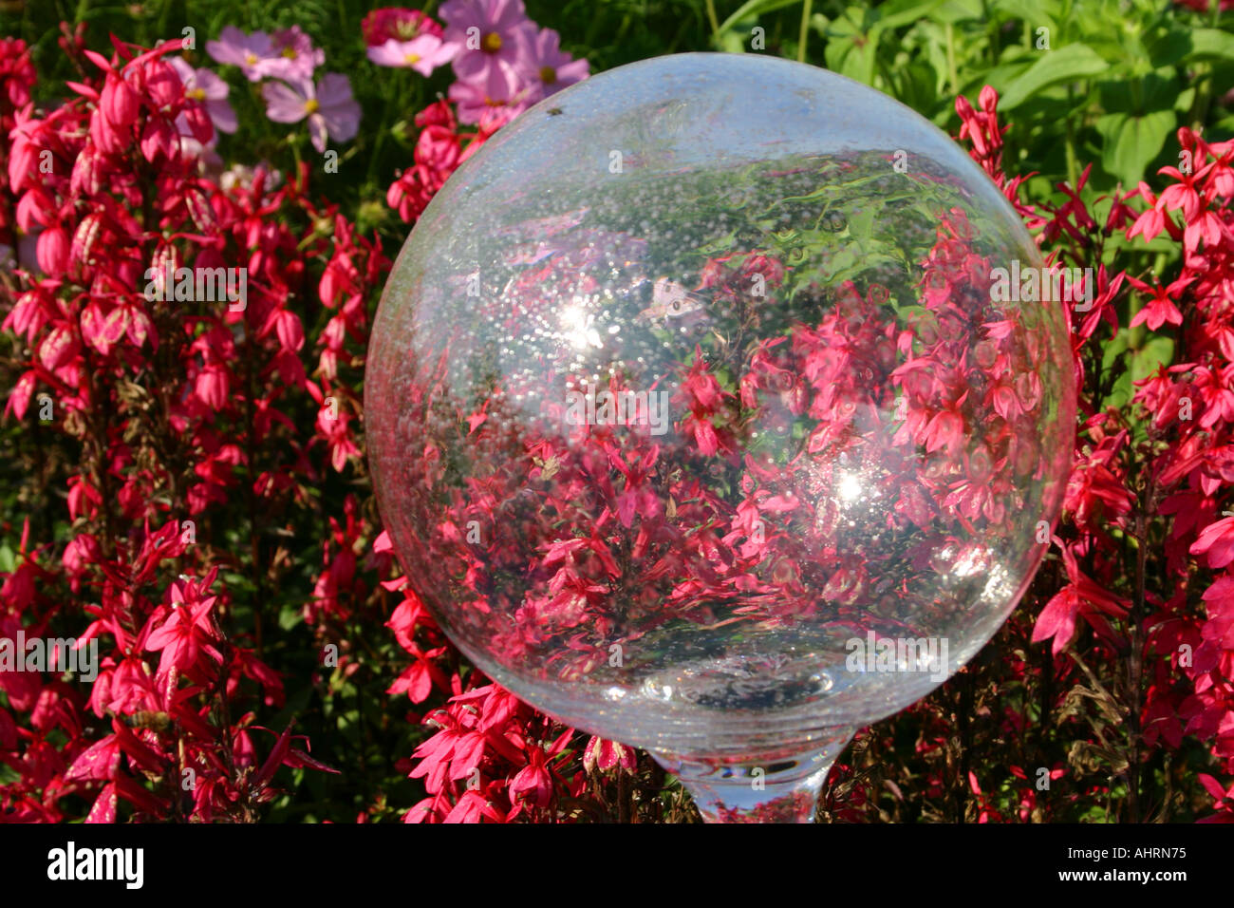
1m — is the glass ball stem @ (760,781) closer than that to the camera? Format: JSON
Answer:
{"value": true}
0.45m — is the green leaf @ (1054,72) closer than that to the camera? Format: JSON
Answer:
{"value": false}
1m — is the glass sphere closer than that to the camera? Format: JSON
Answer:
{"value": true}
2.7m — is the pink cosmos flower @ (316,106) closer than that to the camera? Format: JSON
Answer:
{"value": true}
0.8m — is the surface at (674,312) closer than that to the camera? Format: JSON
Answer:
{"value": true}
0.36m — is the surface at (747,461) closer than that to the camera? Format: JSON
Answer:
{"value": false}
